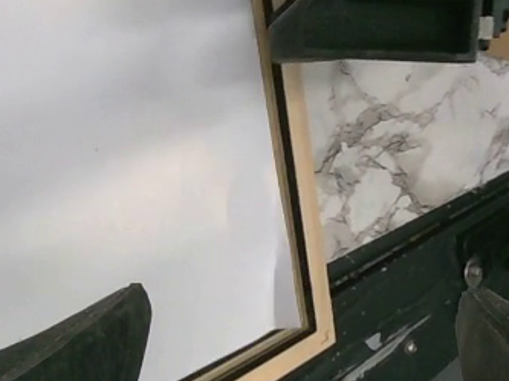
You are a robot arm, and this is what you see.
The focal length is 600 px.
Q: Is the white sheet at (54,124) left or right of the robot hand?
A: Left.
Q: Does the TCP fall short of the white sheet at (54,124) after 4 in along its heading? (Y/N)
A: Y
